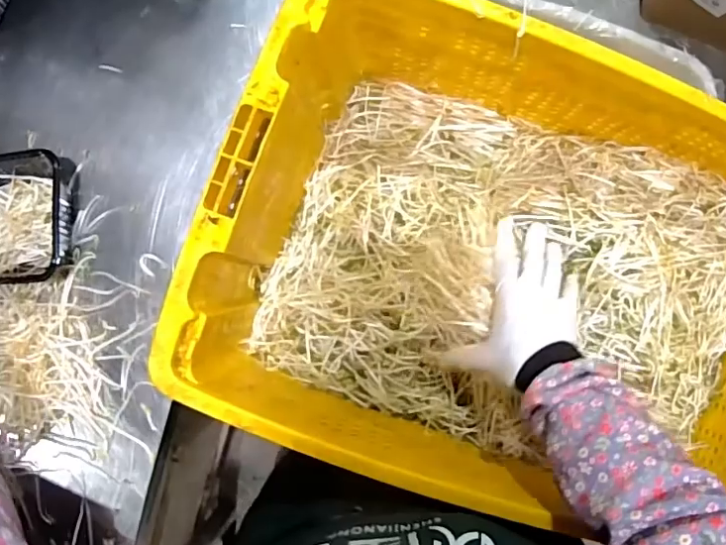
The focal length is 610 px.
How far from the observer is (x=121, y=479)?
552mm

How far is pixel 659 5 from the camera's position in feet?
4.195

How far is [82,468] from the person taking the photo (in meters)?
0.550

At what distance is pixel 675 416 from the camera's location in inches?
23.12

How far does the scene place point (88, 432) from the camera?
54.8cm

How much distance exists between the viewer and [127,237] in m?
0.556

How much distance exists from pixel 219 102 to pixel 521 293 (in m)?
0.333

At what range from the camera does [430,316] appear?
60.7 centimetres

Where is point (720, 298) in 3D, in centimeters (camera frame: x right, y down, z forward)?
(40.0, 3.5, 60.1)

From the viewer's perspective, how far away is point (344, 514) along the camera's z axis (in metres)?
0.470

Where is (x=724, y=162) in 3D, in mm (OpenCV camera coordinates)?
(366, -106, 532)

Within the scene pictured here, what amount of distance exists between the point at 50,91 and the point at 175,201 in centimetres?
19.5

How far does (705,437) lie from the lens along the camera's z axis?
1.939 ft

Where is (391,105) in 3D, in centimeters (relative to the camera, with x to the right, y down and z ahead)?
(3.4, -20.0, 71.3)

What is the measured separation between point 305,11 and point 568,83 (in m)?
0.244
